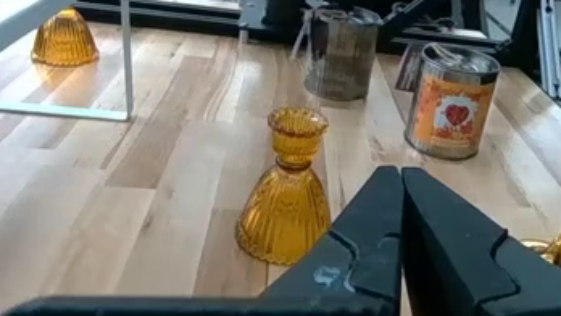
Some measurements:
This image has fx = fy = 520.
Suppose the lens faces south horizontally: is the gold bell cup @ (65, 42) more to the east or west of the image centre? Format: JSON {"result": "east"}
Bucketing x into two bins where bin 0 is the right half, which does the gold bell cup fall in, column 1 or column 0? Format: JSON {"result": "column 1"}
